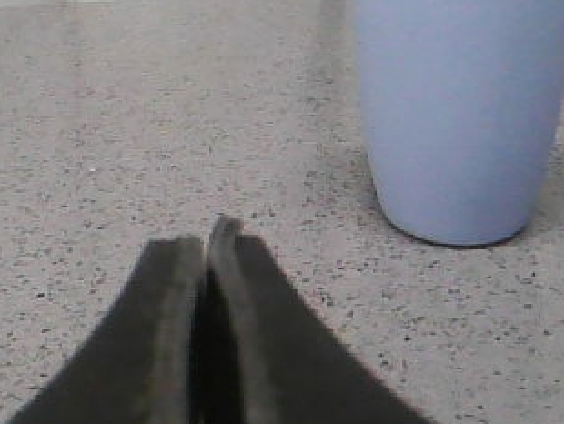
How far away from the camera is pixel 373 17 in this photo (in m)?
0.292

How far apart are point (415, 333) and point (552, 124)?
8.8 centimetres

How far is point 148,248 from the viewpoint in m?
0.116

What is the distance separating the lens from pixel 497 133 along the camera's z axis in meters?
0.298

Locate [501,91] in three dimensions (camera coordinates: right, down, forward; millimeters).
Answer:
(69, -38, 289)

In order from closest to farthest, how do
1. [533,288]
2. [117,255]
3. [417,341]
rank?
[417,341]
[533,288]
[117,255]

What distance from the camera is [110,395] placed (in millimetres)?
79

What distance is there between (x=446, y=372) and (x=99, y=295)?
11.4 cm

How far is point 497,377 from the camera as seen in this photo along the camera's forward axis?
264 mm

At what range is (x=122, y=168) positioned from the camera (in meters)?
0.393

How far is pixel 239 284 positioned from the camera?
106mm

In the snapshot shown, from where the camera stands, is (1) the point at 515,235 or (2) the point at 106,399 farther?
(1) the point at 515,235

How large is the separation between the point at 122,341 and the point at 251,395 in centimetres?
1.6

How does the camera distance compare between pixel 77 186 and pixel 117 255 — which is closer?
pixel 117 255

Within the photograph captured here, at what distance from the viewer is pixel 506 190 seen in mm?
315

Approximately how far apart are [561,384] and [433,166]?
81mm

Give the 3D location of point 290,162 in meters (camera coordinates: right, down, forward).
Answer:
(0.004, -0.021, 0.393)

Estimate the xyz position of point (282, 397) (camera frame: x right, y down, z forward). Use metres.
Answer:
(0.000, 0.016, 0.080)

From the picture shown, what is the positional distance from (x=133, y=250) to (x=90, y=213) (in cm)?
3.7

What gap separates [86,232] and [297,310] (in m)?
0.254

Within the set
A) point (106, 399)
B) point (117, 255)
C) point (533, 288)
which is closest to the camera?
point (106, 399)

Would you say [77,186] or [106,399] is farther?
[77,186]

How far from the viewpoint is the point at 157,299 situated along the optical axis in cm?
10.1
